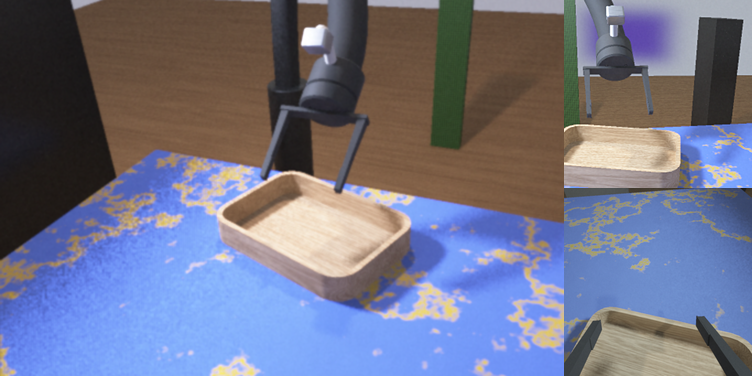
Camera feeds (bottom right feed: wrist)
> what is distance of the spot at pixel (x=593, y=212) to the camera
Give it in centimetres. Digits only.
53.7
> I'm wondering how far the spot at pixel (x=653, y=337) is from the spot at pixel (x=621, y=361). Give it in centimetres. Digits only.
6.0
> So how far away from us is the spot at pixel (x=633, y=195) in this picture? Give it in centimetres. Digits only.
63.1
> Assess if the spot at pixel (x=621, y=361) is at a larger distance from the camera than the spot at pixel (x=731, y=236).
No.
> Tell me how far into the scene the spot at pixel (x=736, y=257) sits, measured from the camera. Give it in centimetres. Digits only.
38.1
> Give me the range from the camera to the spot at pixel (x=649, y=228). Give it in centimetres. Digits only.
46.7
